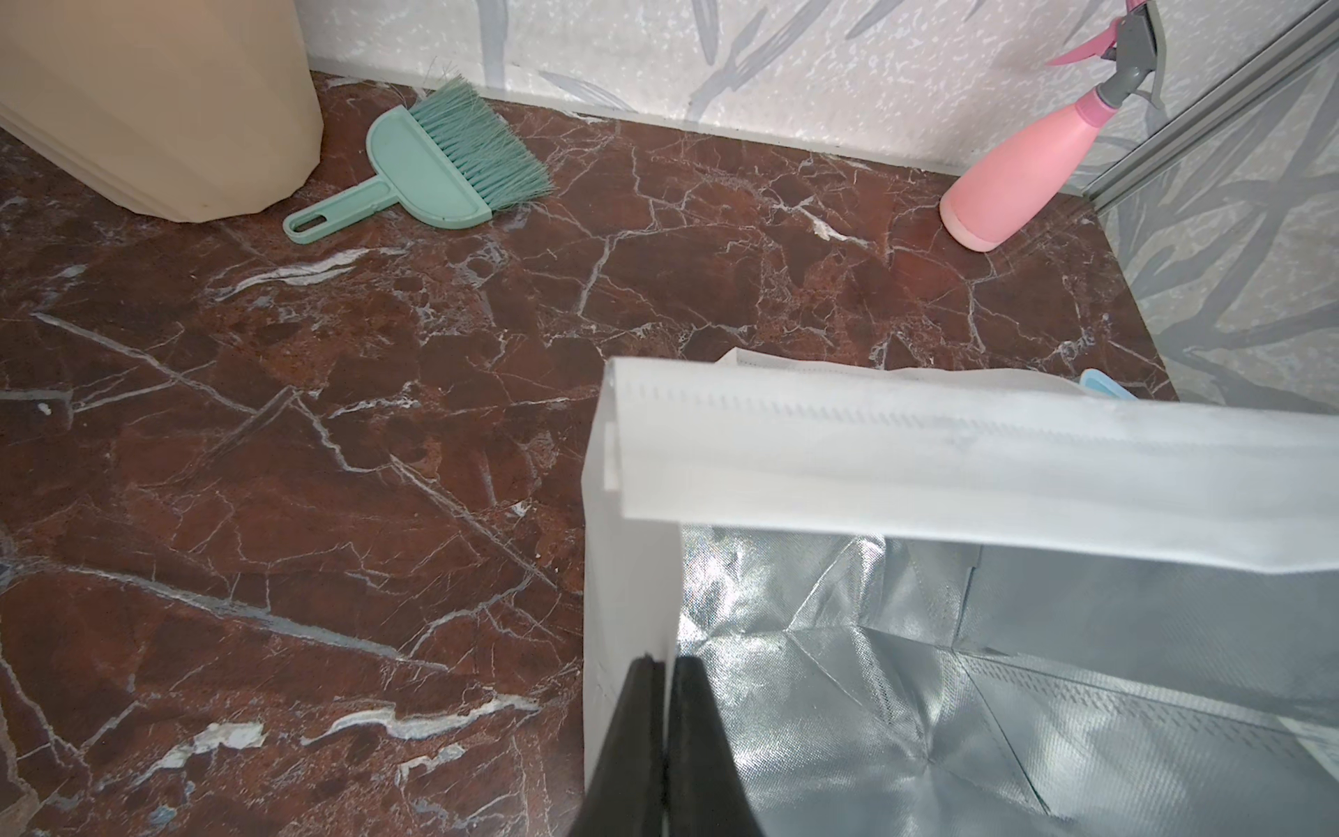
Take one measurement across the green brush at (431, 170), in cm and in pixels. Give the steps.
Real size ≈ 19.1 cm
Opposite edges: (294, 242), (510, 130)
Size in pixels = √((510 − 294)² + (242 − 130)²) = 243 px
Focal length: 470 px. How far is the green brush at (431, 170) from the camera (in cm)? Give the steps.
Distance from the camera = focal length × real size ÷ size in pixels = 470 × 19.1 ÷ 243 = 36.9 cm
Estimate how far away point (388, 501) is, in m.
0.31
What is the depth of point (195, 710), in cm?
25.2
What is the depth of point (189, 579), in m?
0.27
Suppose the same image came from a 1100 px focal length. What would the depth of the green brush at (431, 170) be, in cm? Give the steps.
Distance from the camera = focal length × real size ÷ size in pixels = 1100 × 19.1 ÷ 243 = 86.5 cm
